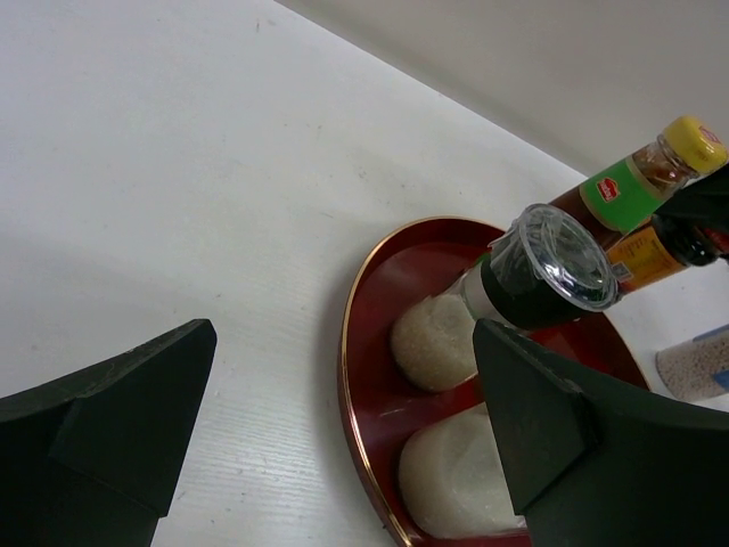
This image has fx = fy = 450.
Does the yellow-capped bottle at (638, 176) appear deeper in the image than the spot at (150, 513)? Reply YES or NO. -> YES
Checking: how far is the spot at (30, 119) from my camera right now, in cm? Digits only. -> 27
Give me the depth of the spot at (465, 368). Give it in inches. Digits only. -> 11
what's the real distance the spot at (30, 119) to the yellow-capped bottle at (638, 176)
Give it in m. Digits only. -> 0.36
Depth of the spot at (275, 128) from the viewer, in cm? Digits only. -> 37
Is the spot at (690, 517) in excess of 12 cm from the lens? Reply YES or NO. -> NO
